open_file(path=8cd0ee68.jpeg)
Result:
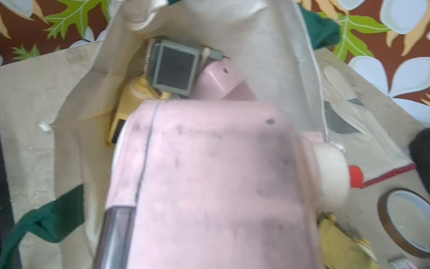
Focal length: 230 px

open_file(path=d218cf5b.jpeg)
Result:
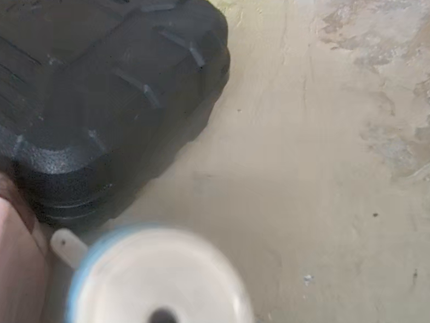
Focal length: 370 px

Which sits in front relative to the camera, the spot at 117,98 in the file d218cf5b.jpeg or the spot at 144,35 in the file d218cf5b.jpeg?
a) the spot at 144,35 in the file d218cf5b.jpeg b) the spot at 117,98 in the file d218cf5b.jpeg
b) the spot at 117,98 in the file d218cf5b.jpeg
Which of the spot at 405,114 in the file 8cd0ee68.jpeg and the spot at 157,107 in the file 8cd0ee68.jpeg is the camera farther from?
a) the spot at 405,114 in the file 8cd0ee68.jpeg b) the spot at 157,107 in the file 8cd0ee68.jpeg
a) the spot at 405,114 in the file 8cd0ee68.jpeg
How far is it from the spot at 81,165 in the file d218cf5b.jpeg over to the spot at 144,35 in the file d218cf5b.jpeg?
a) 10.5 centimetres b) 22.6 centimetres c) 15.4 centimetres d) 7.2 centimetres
d) 7.2 centimetres
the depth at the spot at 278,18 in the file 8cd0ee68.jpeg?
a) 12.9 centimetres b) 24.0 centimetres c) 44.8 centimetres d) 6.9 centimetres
b) 24.0 centimetres
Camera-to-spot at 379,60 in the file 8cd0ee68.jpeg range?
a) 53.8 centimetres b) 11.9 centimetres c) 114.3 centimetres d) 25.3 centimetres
a) 53.8 centimetres
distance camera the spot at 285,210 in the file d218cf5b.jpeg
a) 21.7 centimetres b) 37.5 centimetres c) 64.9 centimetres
a) 21.7 centimetres
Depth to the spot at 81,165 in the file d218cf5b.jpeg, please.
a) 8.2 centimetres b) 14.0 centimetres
b) 14.0 centimetres
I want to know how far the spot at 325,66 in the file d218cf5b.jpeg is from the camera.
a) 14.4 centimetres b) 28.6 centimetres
b) 28.6 centimetres
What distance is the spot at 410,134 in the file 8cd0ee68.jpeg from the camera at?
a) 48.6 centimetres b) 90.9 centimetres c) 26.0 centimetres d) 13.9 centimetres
a) 48.6 centimetres
